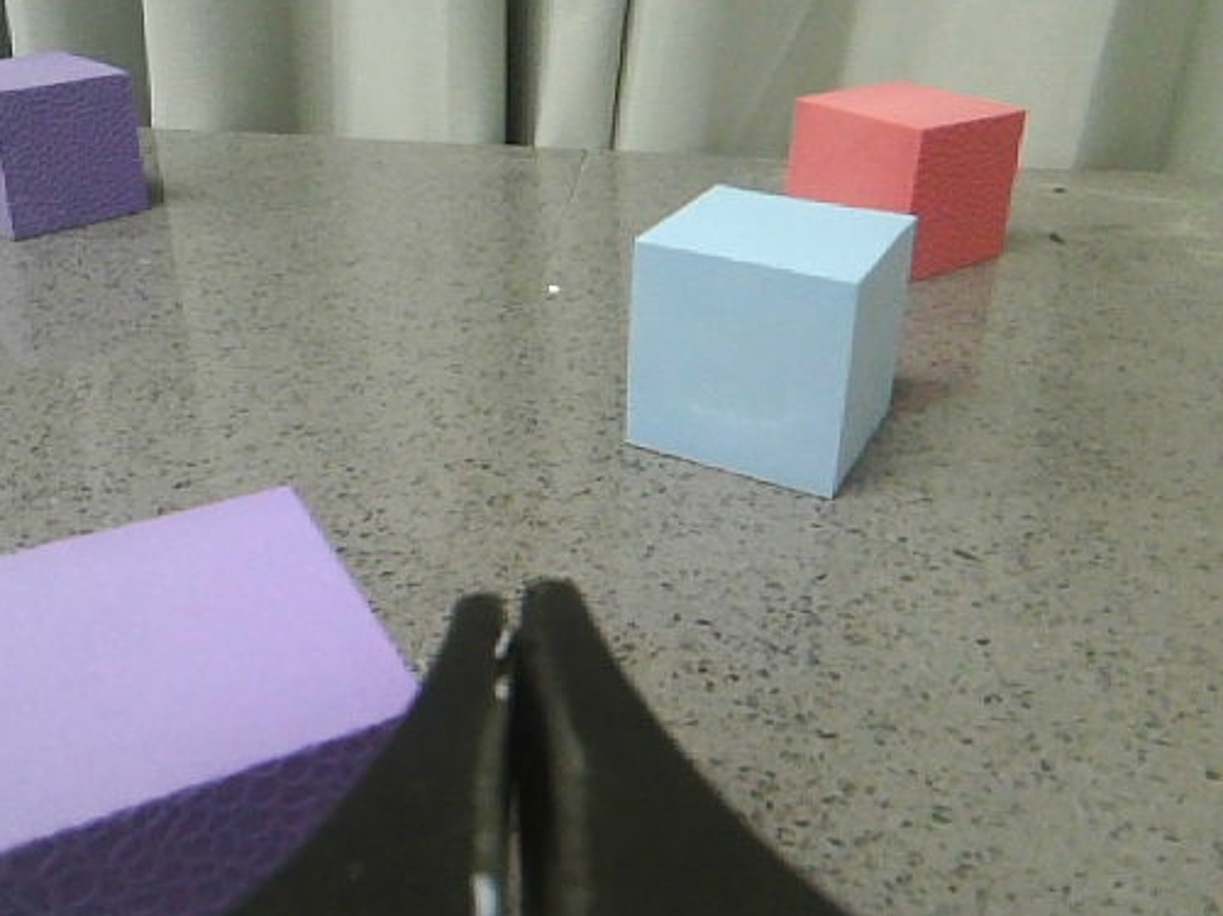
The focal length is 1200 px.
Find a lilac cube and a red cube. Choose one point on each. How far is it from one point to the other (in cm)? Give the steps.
Lilac cube: at (135, 702), depth ≈ 15.3 cm
Red cube: at (909, 164), depth ≈ 43.9 cm
Gap in the image plane ≈ 22.2 cm
Depth gap = 43.9 - 15.3 = 28.6 cm
Straight-line distance = √(gap in the image plane² + depth gap²) = √(22.2² + 28.6²) = 36.2 cm
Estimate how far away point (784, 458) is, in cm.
31.8
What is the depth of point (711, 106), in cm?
62.3
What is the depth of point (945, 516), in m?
0.307
